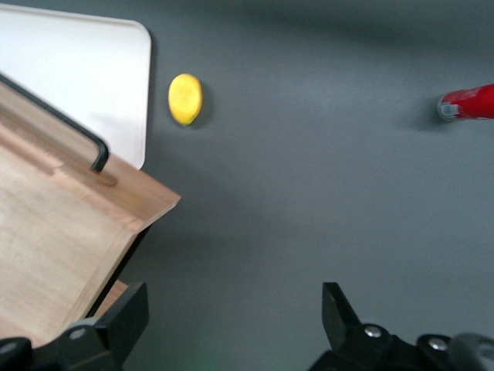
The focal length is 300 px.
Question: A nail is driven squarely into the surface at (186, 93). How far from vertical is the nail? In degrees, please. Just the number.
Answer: 5

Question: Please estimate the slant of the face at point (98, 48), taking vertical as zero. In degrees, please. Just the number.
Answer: 90

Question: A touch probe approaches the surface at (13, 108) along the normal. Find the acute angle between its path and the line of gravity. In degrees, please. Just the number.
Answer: 57

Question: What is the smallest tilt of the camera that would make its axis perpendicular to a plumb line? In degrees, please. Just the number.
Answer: 80

